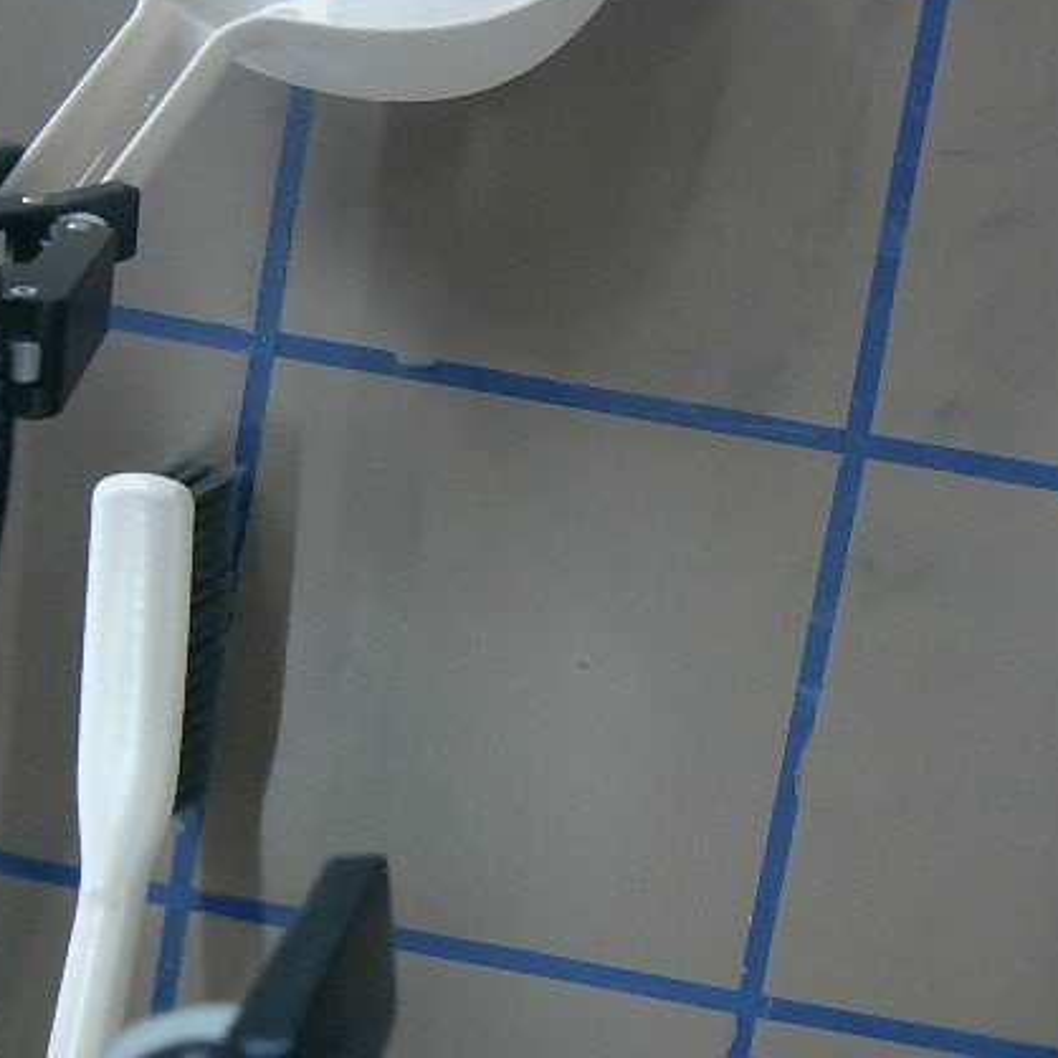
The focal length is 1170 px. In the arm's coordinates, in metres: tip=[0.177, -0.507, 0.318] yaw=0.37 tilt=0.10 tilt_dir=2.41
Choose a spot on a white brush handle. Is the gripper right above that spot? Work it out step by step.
White brush handle: at (135, 616)
Spot straight below the gripper: (722, 586)
Gap right in the image ≈ -0.217 m
Gap up in the image ≈ -0.003 m
Image right, in the arm's axes = (cos(yaw), sin(yaw)) = (cos(0.37), sin(0.37)) = (0.932, 0.362)
Image up, in the arm's axes = (-sin(yaw), cos(yaw)) = (-0.362, 0.932)
Move = gap right × image right + gap up × image up = -0.217 × (0.932, 0.362) + (-0.003) × (-0.362, 0.932) = (-0.201, -0.081) m
New position = tip + move = (0.177, -0.507) + (-0.201, -0.081) = (-0.024, -0.588) m
Length of the move = √((-0.201)² + (-0.081)²) = 0.217 m
Lined up (within 0.02 m)? 0.217 ≥ 0.02, so no
